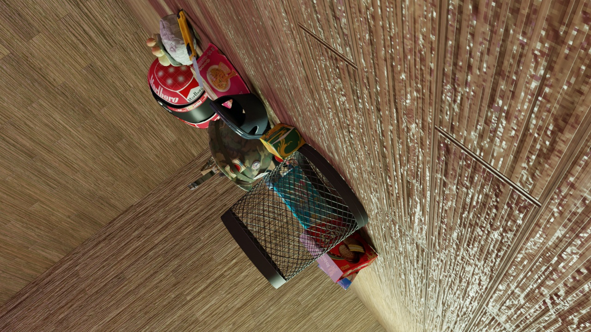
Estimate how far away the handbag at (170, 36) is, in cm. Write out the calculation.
Edge pixels: (163, 17), (179, 66)
Real size ~ 13.9 cm
Size in the image = sqrt((179 - 163)**2 + (66 - 17)**2) = 52 px
Focal length ~ 420 px
Distance = focal length * real size / size in the image = 420 * 13.9 / 52 = 112.3 cm
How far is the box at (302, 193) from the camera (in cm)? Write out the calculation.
Edge pixels: (283, 174), (320, 221)
Real size ~ 16.6 cm
Size in the image = sqrt((320 - 283)**2 + (221 - 174)**2) = 60 px
Distance = focal length * real size / size in the image = 420 * 16.6 / 60 = 116.2 cm
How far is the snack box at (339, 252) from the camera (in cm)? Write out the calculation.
Edge pixels: (317, 223), (356, 273)
Real size ~ 15.2 cm
Size in the image = sqrt((356 - 317)**2 + (273 - 223)**2) = 63 px
Distance = focal length * real size / size in the image = 420 * 15.2 / 63 = 101.3 cm
